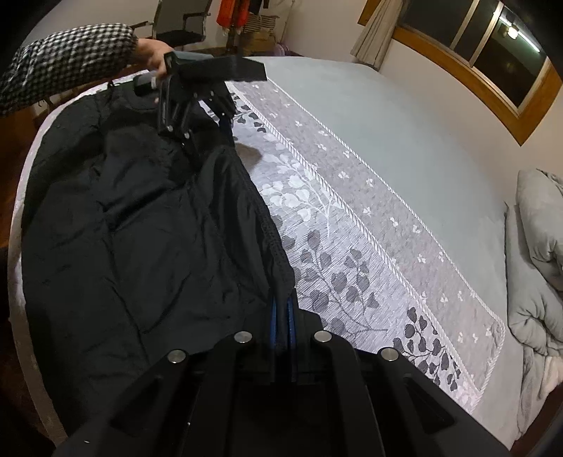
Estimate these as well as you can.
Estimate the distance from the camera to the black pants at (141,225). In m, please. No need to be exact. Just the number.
0.21
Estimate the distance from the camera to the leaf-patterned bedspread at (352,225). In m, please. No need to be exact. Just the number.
0.32
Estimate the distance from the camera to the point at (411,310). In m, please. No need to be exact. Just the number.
0.27
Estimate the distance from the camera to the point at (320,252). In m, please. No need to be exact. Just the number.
0.28
